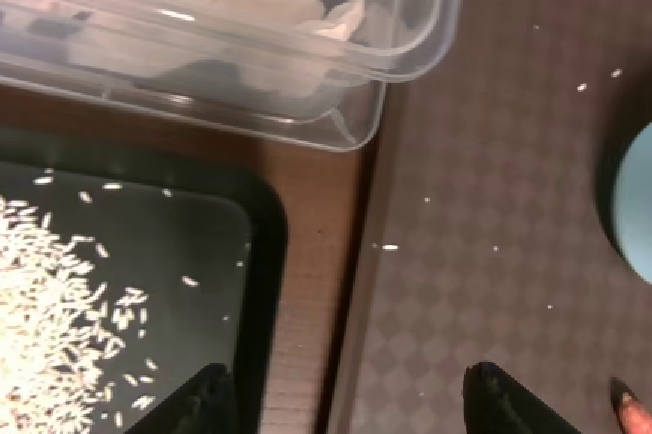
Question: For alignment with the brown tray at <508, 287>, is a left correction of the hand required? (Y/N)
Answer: N

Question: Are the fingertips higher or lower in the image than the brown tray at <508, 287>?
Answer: lower

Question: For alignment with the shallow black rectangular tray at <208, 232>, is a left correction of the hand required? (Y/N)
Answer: Y

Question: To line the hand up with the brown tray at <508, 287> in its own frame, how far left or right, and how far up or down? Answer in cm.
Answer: right 8.6 cm / down 7.5 cm

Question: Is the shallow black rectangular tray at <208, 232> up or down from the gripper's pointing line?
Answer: down

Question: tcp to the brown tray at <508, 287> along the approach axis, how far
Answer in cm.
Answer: ~14.4 cm

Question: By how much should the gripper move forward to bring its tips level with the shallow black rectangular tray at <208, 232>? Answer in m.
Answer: ~0.121 m

